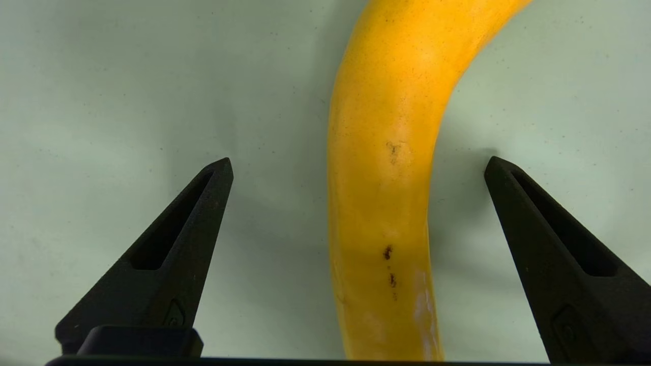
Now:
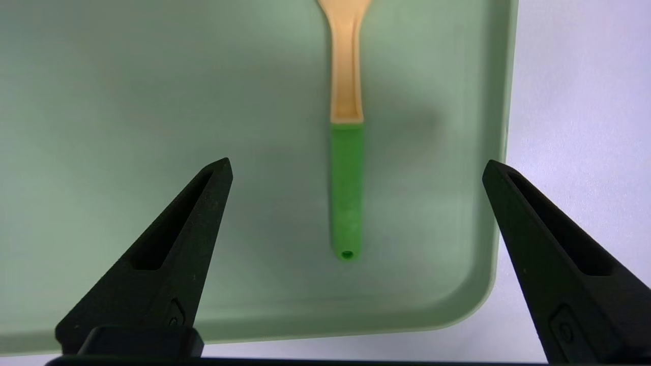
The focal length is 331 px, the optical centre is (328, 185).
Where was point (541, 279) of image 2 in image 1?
on the gripper
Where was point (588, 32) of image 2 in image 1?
out of view
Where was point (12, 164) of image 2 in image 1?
[254, 194]
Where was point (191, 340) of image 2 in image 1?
on the gripper
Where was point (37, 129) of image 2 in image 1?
[315, 167]
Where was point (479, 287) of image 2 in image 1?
out of view
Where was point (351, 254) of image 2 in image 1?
out of view
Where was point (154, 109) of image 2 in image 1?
[475, 200]
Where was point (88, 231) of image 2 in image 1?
[293, 301]
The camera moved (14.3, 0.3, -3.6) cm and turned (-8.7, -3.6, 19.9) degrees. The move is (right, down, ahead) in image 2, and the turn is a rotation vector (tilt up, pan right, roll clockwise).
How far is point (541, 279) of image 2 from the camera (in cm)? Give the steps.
Same point in image 1: it moves with the camera, so can't triangulate
Depth ≈ 8.3 cm
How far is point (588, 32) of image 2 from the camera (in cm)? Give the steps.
Same point in image 1: out of view, so can't triangulate
Depth ≈ 13.9 cm
